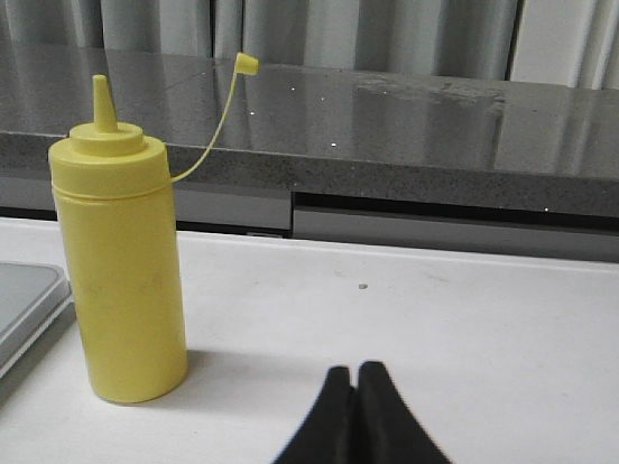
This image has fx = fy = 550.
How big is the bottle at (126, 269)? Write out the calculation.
Real span ≈ 19.6 cm
Endpoints: (93, 78), (149, 398)
Span in the image = √((149 − 93)² + (398 − 78)²) = 325 px
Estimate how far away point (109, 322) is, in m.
0.328
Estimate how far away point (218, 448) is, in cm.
33.2
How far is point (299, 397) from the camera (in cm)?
37.7
